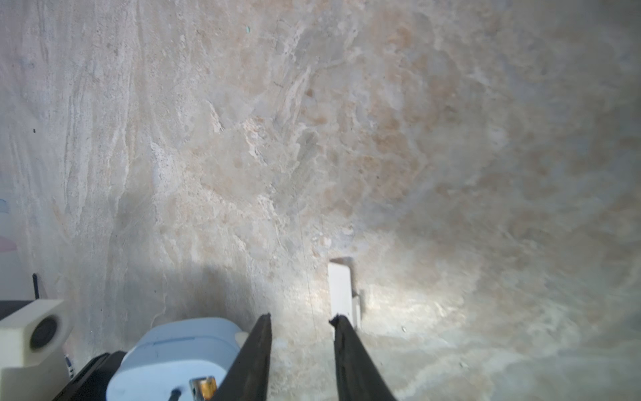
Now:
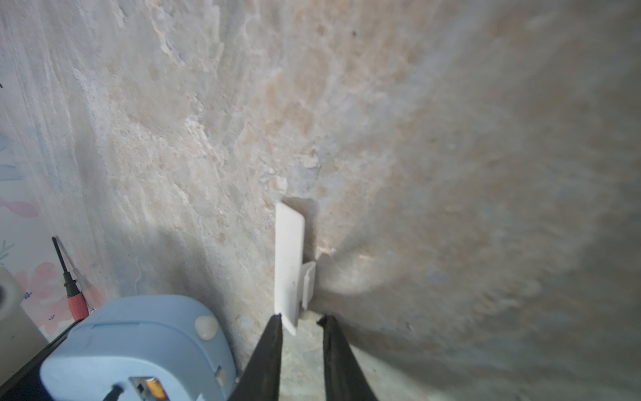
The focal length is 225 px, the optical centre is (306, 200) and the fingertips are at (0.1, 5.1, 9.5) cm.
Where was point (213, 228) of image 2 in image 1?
[264, 268]
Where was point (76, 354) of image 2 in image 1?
[146, 363]
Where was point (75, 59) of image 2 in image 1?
[157, 137]
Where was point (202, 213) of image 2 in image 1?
[256, 257]
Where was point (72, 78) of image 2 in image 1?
[146, 148]
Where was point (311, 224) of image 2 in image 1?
[352, 271]
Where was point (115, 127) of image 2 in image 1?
[183, 189]
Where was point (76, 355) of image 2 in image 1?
[147, 364]
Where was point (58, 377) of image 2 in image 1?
[124, 388]
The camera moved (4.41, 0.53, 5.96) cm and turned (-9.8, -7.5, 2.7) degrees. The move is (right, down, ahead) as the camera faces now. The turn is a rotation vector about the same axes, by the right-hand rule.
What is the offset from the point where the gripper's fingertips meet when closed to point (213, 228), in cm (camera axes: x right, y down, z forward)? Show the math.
In image 1: (264, 268)
Lens distortion: small
Corrected for the turn = (264, 268) rotated by (9.8, 7.5, -2.7) degrees = (297, 228)
Disparity in x = 297 − 213 = 84 px
Pixels from centre = 297 − 306 = -9 px
Depth = (focal length × move right − pixels from centre × move ahead) / disparity = (225 × 4.41 − (-9) × 5.96) / 84 = (992.25 − (-53.64)) / 84 = 1045.89 / 84 = 12.5 cm
Right of the camera ≈ -5.2 cm
Down from the camera ≈ 1.4 cm
Offset = (right, down, depth) − fingertips = (-5.2, 1.4, 12.5) − (0.1, 5.1, 9.5) = (-5.3, -3.7, 3.0) cm
Between the fingers? no
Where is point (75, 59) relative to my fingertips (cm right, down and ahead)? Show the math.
In image 1: (157, 137)
Lens distortion: small
Corrected for the turn = (157, 137) rotated by (9.8, 7.5, -2.7) degrees = (185, 106)
Disparity in x = 185 − 75 = 110 px
Pixels from centre = 185 − 306 = -121 px
Depth = (focal length × move right − pixels from centre × move ahead) / disparity = (225 × 4.41 − (-121) × 5.96) / 110 = (992.25 − (-721.16)) / 110 = 1713.41 / 110 = 15.6 cm
Right of the camera ≈ -16.1 cm
Down from the camera ≈ -9.3 cm
Offset = (right, down, depth) − fingertips = (-16.1, -9.3, 15.6) − (0.1, 5.1, 9.5) = (-16.2, -14.4, 6.1) cm
Between the fingers? no
